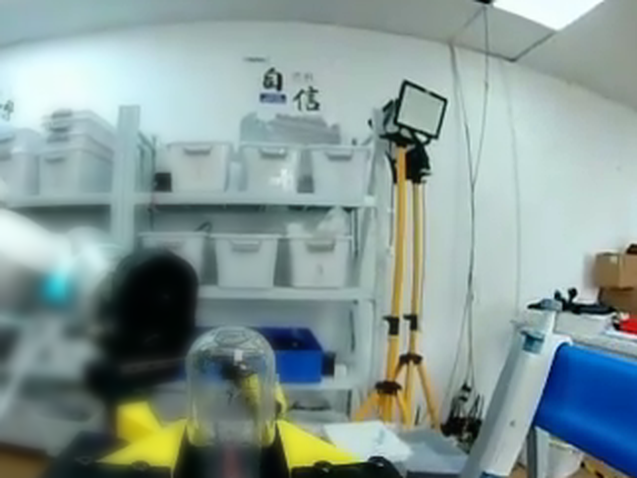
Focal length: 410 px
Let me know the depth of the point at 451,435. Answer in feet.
7.7 feet

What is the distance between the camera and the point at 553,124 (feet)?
9.3 feet

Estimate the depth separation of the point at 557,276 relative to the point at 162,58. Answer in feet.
1.5 feet

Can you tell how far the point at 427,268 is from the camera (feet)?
8.3 feet

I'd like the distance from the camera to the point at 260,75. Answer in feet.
7.9 feet

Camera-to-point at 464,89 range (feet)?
8.8 feet

